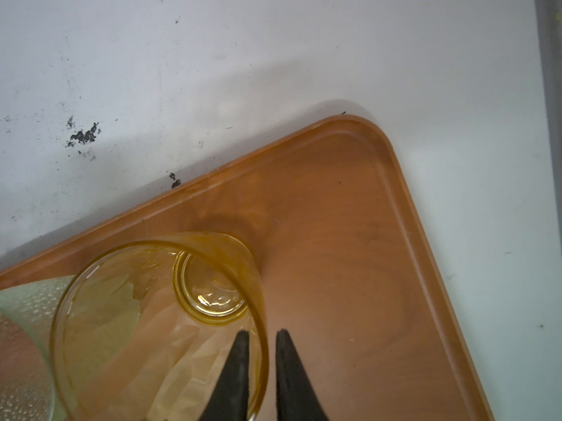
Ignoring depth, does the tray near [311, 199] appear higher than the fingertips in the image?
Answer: yes
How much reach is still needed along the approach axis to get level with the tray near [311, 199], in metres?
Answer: 0.091
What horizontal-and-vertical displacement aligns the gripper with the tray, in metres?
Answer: right: 0.037 / up: 0.016
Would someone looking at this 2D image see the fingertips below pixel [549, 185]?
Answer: yes
